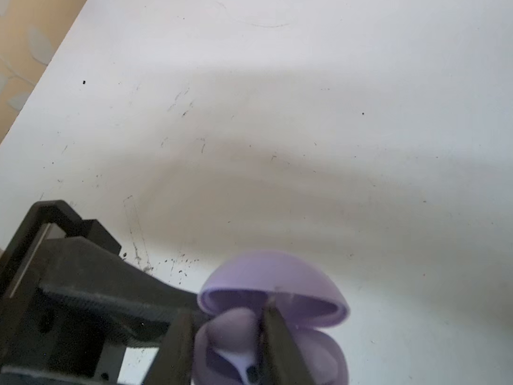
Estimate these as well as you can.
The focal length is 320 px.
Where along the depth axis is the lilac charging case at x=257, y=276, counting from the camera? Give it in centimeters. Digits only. 10
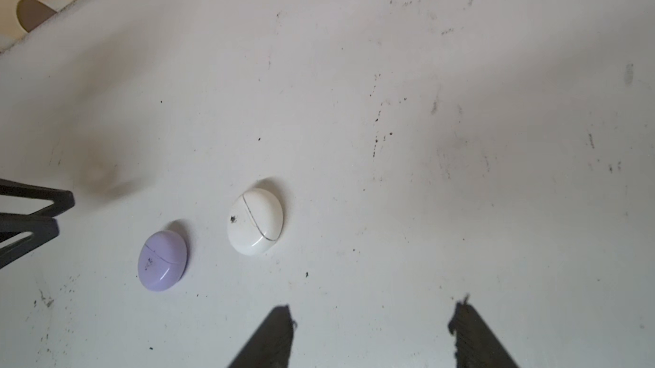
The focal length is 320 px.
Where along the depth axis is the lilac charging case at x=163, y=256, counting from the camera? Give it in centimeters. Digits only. 28
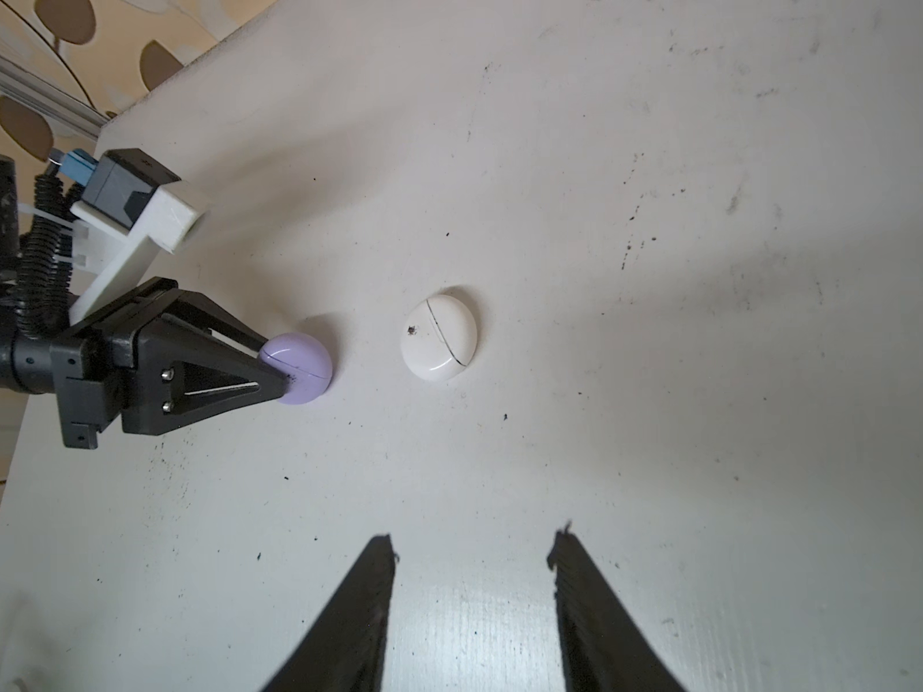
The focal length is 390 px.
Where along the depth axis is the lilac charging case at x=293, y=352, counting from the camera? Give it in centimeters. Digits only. 26
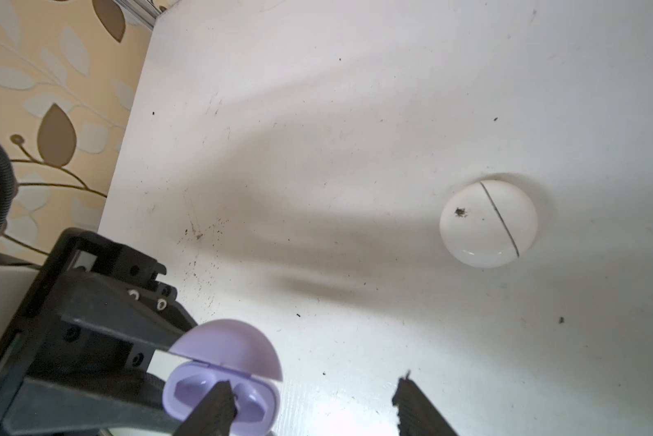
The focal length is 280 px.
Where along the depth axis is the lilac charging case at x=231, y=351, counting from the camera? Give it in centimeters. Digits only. 11
